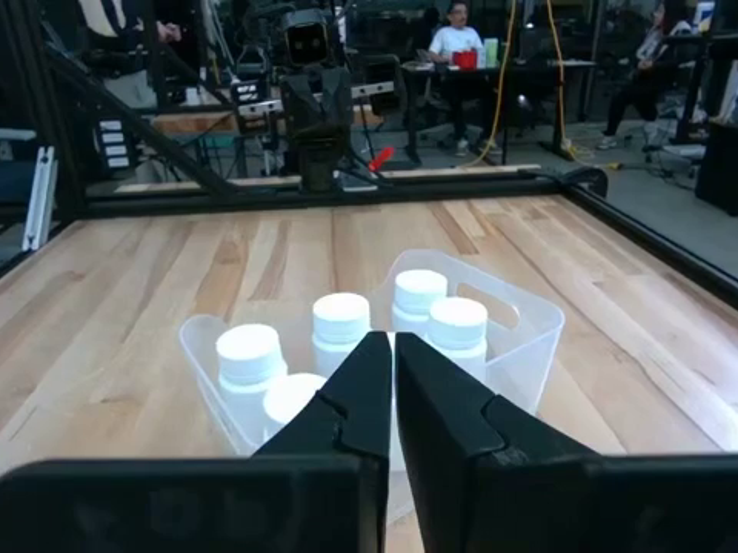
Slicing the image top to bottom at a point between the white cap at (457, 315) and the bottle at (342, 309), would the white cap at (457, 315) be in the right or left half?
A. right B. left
A
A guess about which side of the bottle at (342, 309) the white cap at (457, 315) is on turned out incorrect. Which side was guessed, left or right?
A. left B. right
A
